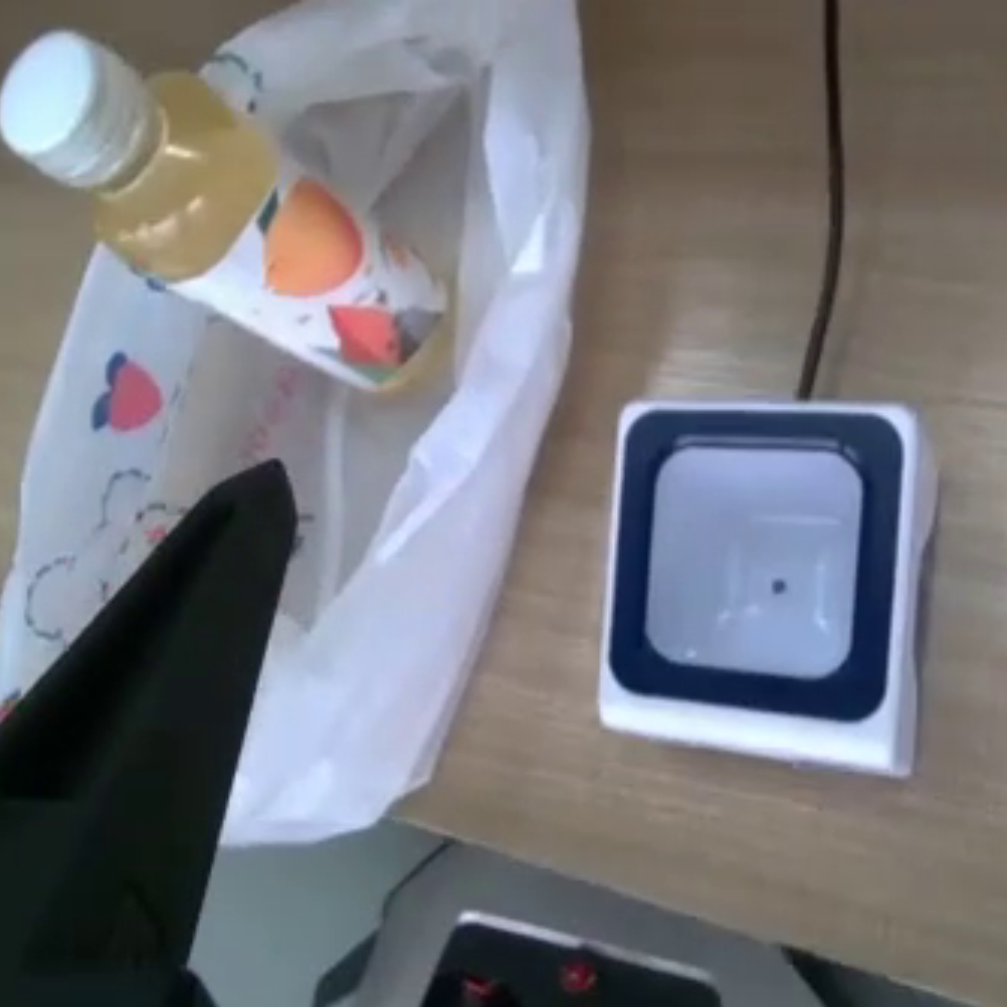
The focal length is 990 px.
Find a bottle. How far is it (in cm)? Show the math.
Location: (233, 227)
Edges: (23, 57), (414, 373)
Span in the image = sqrt((414 - 23)^2 + (373 - 57)^2) = 503 px
True span: about 17.5 cm
Depth = focal length * true span / span in the image = 990 * 17.5 / 503 = 34.4 cm
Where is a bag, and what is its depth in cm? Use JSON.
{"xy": [423, 94], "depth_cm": 42.4}
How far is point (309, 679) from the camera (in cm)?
33.0
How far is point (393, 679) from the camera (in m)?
0.34
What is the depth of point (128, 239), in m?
0.31
